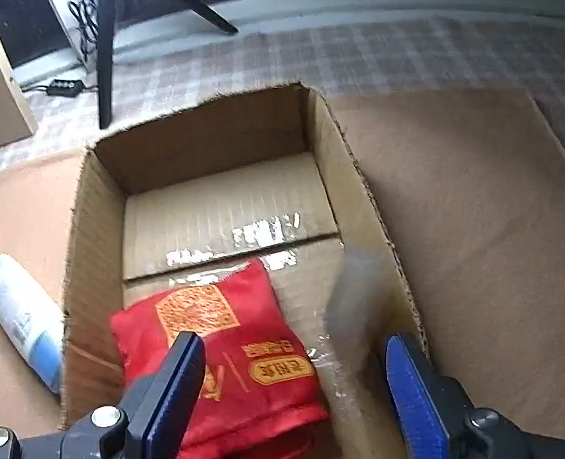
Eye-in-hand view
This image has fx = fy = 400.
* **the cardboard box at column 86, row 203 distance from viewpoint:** 23.6 cm
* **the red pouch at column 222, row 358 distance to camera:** 17.3 cm
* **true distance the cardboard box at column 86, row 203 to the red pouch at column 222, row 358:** 14.1 cm
